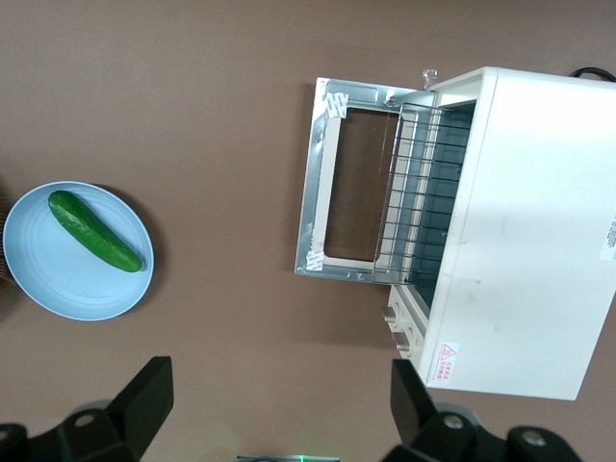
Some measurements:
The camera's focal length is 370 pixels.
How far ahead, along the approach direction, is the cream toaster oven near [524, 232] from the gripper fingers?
roughly 9.3 in
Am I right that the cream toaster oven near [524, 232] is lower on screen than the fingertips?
no
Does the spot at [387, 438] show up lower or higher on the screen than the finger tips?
lower
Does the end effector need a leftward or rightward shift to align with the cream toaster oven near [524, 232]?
right
